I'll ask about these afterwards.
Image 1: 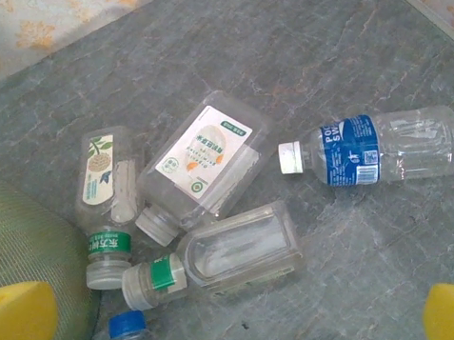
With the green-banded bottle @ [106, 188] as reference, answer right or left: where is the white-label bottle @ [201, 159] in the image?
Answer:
right
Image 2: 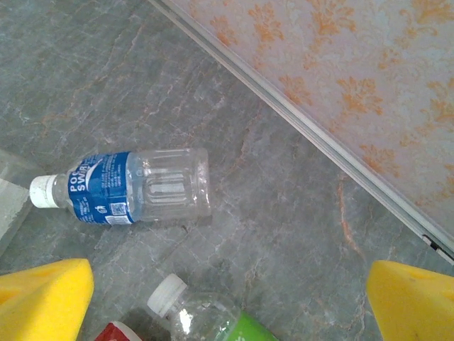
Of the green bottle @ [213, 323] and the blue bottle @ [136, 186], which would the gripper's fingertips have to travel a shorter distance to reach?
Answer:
green bottle
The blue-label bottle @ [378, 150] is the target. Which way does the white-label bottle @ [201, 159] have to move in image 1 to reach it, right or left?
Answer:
right
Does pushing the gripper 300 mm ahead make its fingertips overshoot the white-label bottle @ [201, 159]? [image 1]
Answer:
yes
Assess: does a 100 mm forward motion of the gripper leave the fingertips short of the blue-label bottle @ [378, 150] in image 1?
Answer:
yes
